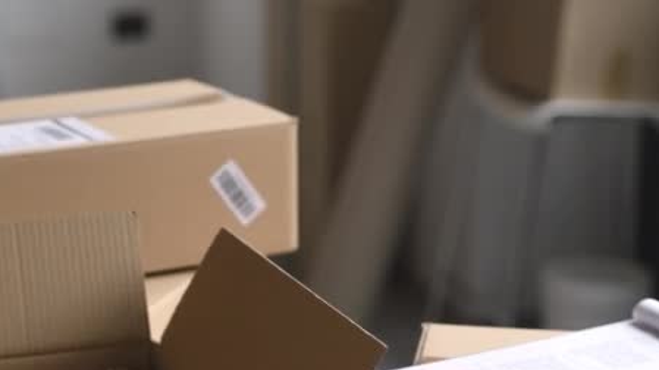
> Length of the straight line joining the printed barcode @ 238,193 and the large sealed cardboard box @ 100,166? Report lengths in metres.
0.13 metres
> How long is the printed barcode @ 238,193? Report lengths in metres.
0.05 metres
